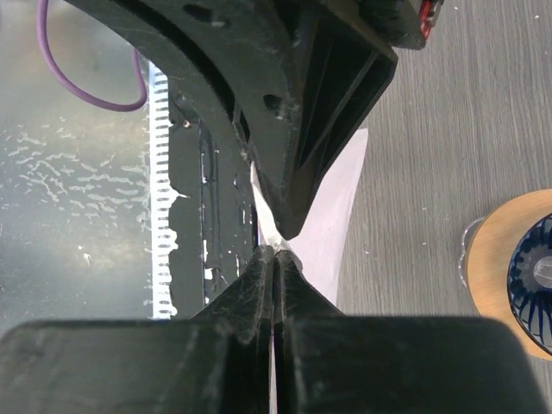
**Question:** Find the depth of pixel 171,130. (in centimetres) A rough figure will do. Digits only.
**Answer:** 45

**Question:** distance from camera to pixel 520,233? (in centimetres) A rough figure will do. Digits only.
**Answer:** 26

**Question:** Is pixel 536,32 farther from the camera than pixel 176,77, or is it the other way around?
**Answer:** pixel 536,32

